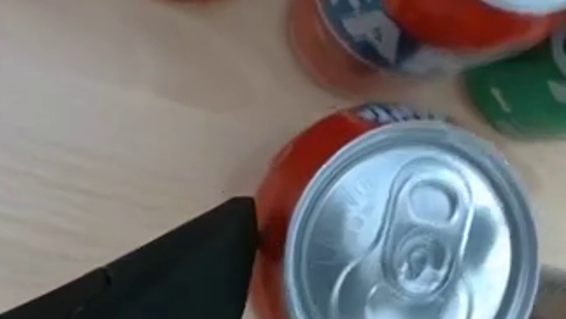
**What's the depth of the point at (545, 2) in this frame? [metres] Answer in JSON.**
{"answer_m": 0.118}

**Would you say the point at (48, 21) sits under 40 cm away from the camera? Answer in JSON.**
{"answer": true}

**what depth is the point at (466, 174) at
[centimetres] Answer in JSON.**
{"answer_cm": 11.2}

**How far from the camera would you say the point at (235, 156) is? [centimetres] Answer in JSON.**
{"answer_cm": 22.6}

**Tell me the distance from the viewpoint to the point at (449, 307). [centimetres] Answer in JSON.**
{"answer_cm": 11.1}

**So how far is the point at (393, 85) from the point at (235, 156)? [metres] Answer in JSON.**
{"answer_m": 0.069}

